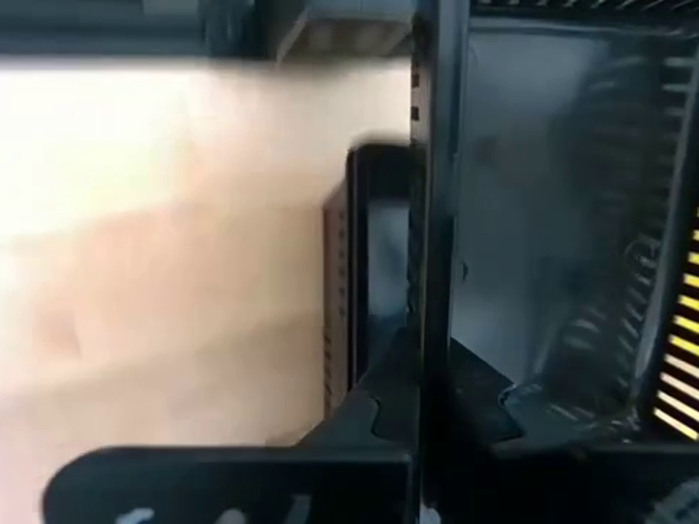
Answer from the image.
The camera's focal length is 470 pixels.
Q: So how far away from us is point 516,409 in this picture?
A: 0.066 m
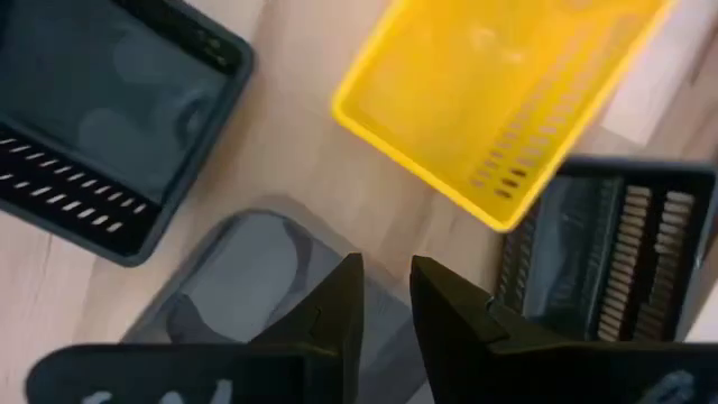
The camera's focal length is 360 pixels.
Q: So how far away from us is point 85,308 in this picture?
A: 0.215 m
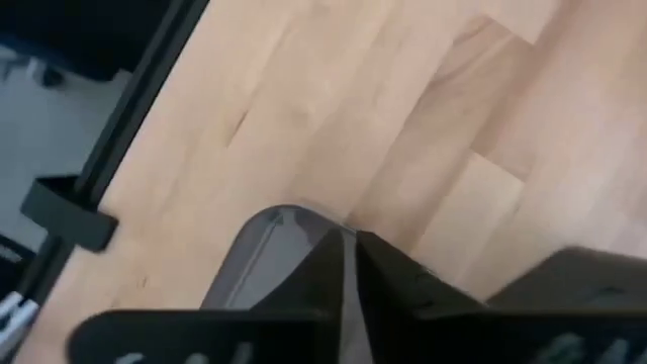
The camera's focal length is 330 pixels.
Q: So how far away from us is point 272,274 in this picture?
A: 0.214 m
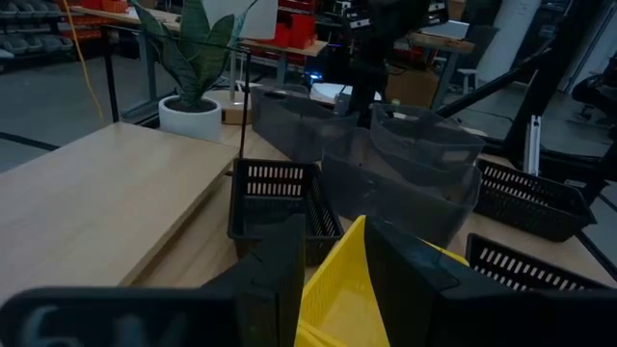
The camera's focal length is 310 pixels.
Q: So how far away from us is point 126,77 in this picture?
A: 3.672 m
